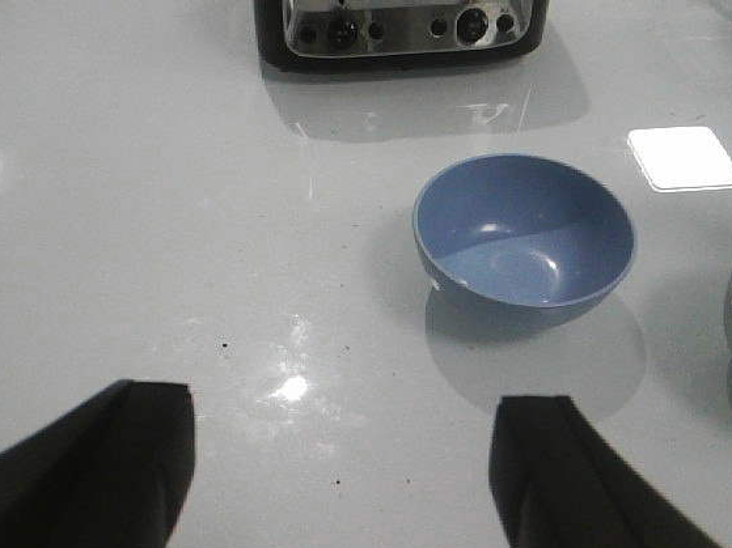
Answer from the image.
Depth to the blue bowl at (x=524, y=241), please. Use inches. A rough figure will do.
I'd say 18in.
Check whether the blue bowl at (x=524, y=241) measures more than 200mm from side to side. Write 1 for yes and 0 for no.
0
